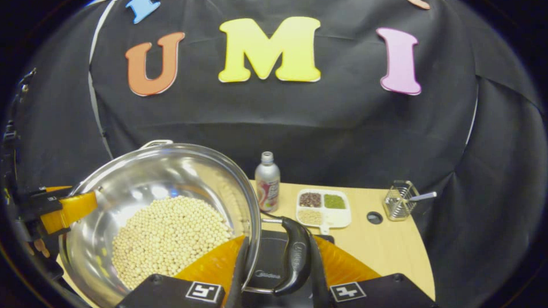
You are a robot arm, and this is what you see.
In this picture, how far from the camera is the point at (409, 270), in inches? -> The camera is 10.7 in from the point at (409, 270).
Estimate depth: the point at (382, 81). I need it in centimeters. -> The camera is 52.4 cm from the point at (382, 81).
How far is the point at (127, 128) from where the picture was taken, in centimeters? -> Around 70.8 cm.
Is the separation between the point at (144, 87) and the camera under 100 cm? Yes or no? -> yes
